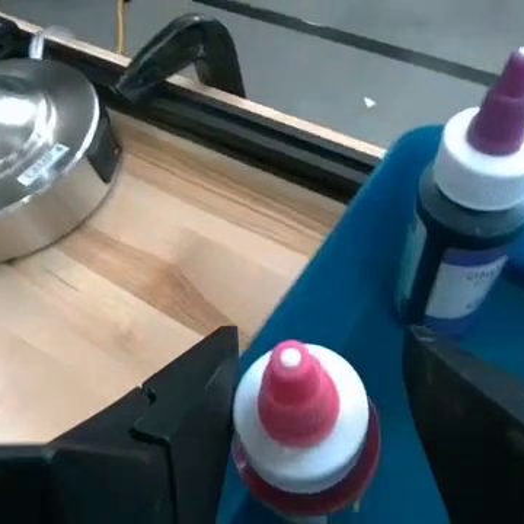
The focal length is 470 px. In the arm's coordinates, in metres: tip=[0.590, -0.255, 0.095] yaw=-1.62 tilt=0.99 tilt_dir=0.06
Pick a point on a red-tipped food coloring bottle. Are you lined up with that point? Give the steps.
Red-tipped food coloring bottle: at (302, 417)
Going straight down, the gripper lands at: (345, 446)
Gap right in the picture ≈ -0.004 m
Gap up in the picture ≈ -0.022 m (measured parallel to the ground, though from here the point appears above the landing spot)
Picture right, in the arm's axes = (cos(yaw), sin(yaw)) = (cos(-1.62), sin(-1.62)) = (-0.049, -0.999)
Picture up, in the arm's axes = (-sin(yaw), cos(yaw)) = (0.999, -0.049)
Move = gap right * picture right + gap up * picture up = -0.004 * (-0.049, -0.999) + (-0.022) * (0.999, -0.049) = (-0.022, 0.005) m
Goal = tip + move = (0.590, -0.255) + (-0.022, 0.005) = (0.568, -0.250) m
Distance to move = sqrt((-0.022)^2 + 0.005^2) = 0.023 m
Lined up (within 0.02 m)? 0.023 >= 0.02, so no
